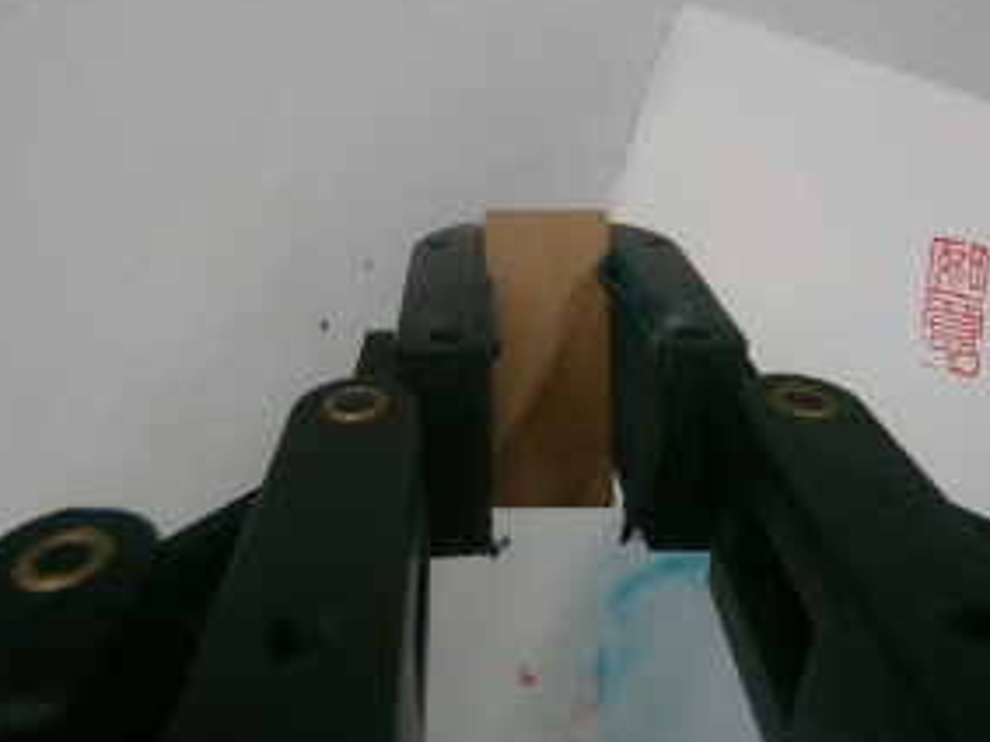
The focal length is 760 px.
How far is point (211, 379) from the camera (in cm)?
17.8
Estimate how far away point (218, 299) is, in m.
0.18
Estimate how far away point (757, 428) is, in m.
0.07
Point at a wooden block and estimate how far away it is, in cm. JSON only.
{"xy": [543, 243], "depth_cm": 10.4}
